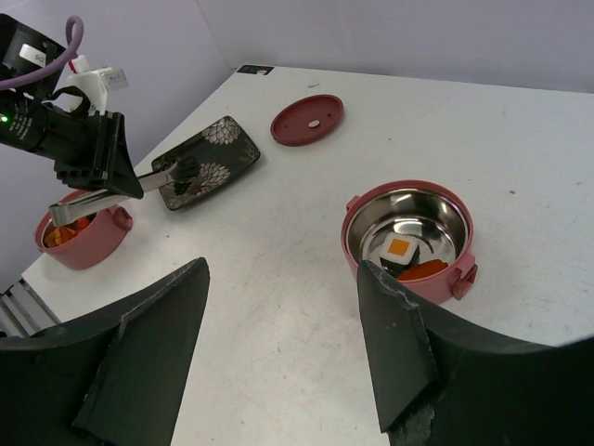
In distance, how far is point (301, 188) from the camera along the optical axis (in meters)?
0.598

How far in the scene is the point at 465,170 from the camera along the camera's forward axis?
1.688 ft

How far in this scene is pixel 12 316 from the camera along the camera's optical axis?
2.126 feet

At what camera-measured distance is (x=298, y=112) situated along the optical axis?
72.3cm

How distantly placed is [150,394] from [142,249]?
1.917ft

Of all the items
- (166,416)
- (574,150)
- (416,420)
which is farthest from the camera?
(574,150)

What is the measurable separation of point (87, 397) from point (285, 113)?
713 mm

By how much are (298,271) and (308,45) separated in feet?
1.767

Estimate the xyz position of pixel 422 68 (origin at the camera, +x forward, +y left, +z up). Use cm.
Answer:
(67.2, -23.4, 29.8)

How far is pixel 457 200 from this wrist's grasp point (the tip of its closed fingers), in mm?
321

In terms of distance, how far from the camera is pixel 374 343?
12.2 cm

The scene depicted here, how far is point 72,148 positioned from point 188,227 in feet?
0.788

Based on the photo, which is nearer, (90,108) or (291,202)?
(90,108)

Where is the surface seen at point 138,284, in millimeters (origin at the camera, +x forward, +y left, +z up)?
(581, 255, -91)

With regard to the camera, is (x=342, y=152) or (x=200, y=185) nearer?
(x=342, y=152)

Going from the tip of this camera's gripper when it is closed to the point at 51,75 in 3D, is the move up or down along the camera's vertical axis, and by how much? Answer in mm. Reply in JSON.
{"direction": "up", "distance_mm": 174}

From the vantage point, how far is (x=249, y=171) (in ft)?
2.186

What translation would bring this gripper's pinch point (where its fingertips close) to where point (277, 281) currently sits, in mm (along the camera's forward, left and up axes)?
(350, 20, -56)

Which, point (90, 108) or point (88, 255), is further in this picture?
point (88, 255)

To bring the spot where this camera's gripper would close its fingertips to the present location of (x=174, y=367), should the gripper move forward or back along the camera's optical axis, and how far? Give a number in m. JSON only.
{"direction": "back", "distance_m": 0.038}

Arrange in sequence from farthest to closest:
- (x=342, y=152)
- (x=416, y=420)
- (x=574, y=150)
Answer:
(x=342, y=152)
(x=574, y=150)
(x=416, y=420)

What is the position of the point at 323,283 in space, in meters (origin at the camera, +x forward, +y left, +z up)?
(0.475, -0.034, -0.072)

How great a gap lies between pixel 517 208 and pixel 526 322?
0.499 feet

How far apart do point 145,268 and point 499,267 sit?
519mm

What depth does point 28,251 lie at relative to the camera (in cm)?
73.6

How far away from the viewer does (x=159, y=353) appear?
0.099m

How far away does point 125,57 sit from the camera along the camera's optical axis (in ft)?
2.521
